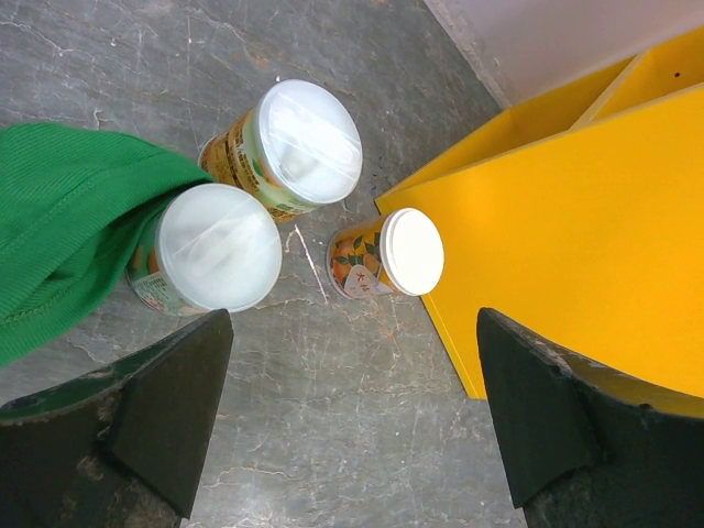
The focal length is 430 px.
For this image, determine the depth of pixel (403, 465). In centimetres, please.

38.2cm

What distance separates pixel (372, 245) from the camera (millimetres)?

315mm

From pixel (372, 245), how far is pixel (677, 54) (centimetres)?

44.6cm

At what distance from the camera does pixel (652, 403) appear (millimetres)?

68mm

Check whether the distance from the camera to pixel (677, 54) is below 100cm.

yes

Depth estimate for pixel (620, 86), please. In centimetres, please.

36.5cm

